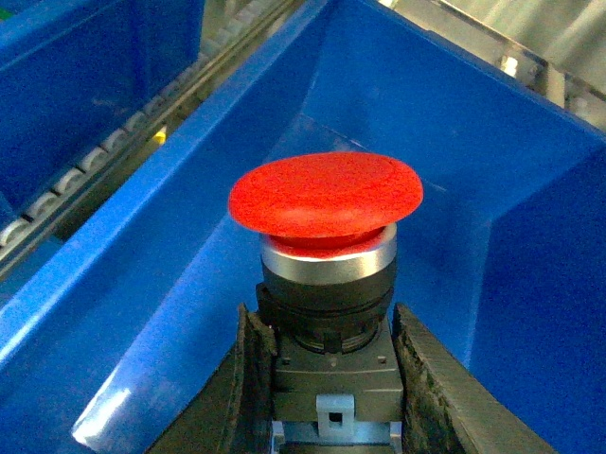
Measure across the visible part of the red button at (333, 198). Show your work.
Physical span ≈ 4.1 cm
Endpoints: (230, 212), (421, 188)
Span in the image = √((421 − 230)² + (212 − 188)²) = 193 px
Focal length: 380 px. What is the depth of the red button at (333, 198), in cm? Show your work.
Depth = focal length × physical span ÷ span in the image = 380 × 4.1 ÷ 193 = 8.1 cm
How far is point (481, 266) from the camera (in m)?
0.476
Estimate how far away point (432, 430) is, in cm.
7.1
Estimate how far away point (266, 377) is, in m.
0.078
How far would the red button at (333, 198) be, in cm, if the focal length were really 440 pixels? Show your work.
Depth = focal length × physical span ÷ span in the image = 440 × 4.1 ÷ 193 = 9.3 cm
